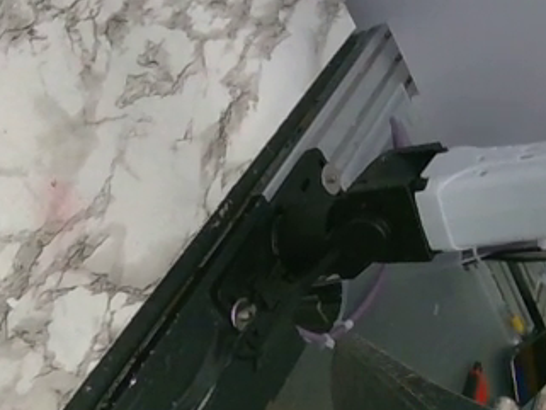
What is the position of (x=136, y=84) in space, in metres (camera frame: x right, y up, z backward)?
(-0.099, 0.087, -0.483)

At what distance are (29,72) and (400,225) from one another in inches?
10.45

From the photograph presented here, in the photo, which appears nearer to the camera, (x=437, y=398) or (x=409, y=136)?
(x=437, y=398)

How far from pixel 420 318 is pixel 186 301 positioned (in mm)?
352

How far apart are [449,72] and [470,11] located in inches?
2.87

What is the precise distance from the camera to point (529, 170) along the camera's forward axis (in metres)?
0.42

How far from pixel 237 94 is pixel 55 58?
17.9 centimetres

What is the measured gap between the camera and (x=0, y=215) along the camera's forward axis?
0.38 metres

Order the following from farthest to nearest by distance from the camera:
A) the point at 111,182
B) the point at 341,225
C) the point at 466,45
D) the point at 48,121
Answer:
the point at 466,45
the point at 341,225
the point at 111,182
the point at 48,121

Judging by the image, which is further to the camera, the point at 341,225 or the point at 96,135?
the point at 341,225

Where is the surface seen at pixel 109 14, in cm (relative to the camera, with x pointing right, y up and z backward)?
(-11.6, 13.5, -47.3)

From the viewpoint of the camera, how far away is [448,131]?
2.697 ft

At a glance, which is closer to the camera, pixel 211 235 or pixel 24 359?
pixel 24 359

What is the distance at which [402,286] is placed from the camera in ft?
2.41

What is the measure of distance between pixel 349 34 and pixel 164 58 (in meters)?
0.28

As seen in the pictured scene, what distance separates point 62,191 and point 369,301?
36.6 cm

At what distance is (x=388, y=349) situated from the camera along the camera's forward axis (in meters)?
0.70

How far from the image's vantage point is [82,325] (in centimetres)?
41.6

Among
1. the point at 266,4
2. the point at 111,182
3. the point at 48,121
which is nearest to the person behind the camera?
the point at 48,121

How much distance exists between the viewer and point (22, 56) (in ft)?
1.35

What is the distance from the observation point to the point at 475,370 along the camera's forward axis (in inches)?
33.19

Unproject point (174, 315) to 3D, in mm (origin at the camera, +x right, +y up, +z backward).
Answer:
(-73, -81, -482)

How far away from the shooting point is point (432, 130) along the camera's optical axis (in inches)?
32.64
